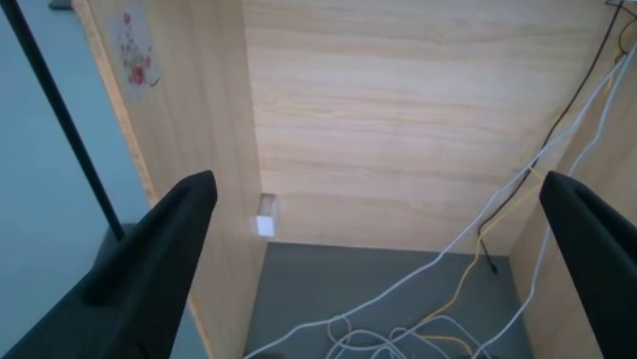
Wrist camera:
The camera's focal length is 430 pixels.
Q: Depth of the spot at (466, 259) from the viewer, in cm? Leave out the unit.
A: 131.9
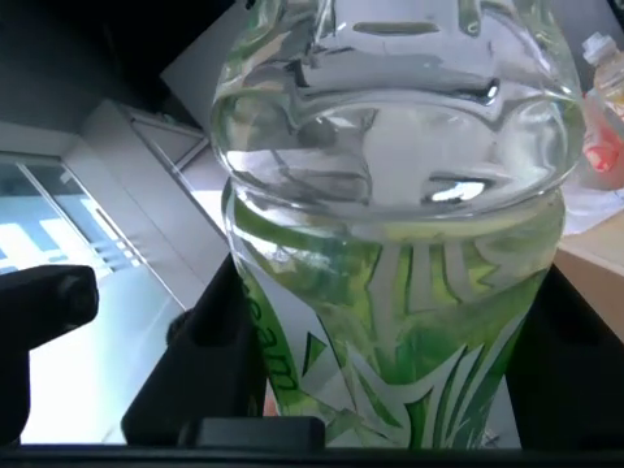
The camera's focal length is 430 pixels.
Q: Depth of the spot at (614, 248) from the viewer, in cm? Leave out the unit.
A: 50.3
